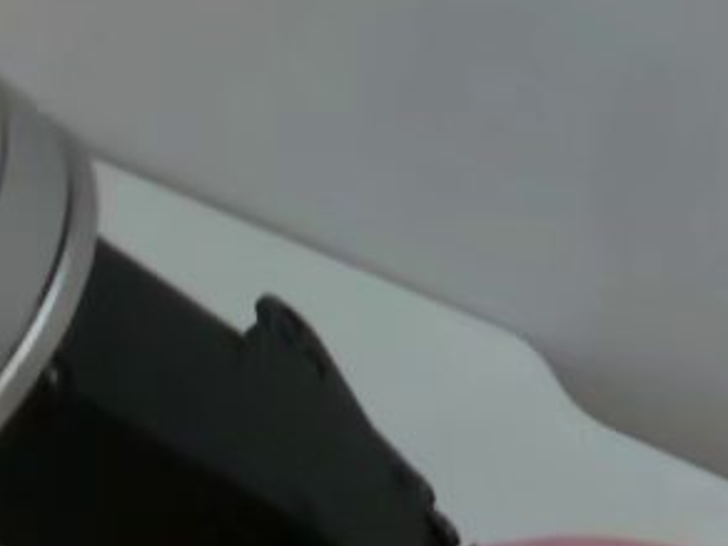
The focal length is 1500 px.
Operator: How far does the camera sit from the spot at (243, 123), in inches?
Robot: 23.7 in
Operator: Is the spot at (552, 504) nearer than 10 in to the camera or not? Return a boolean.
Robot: False
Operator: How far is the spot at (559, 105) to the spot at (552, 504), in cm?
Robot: 13.2 cm
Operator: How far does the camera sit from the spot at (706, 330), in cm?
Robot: 50.2 cm
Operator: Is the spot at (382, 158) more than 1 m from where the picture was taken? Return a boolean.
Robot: False
